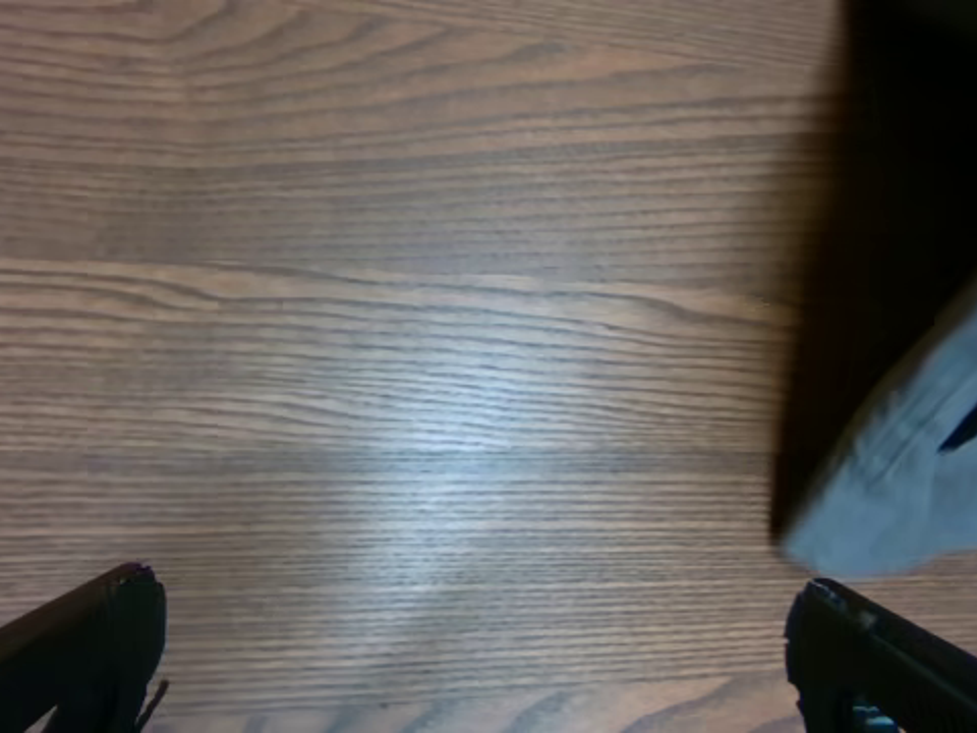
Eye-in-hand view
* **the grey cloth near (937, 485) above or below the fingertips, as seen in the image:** Above.
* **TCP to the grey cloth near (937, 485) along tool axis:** 0.17 meters.
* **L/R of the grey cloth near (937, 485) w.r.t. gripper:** Right.
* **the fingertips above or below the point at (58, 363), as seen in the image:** Below.
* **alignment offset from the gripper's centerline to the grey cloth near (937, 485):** Right 0.21 meters; down 0.11 meters.
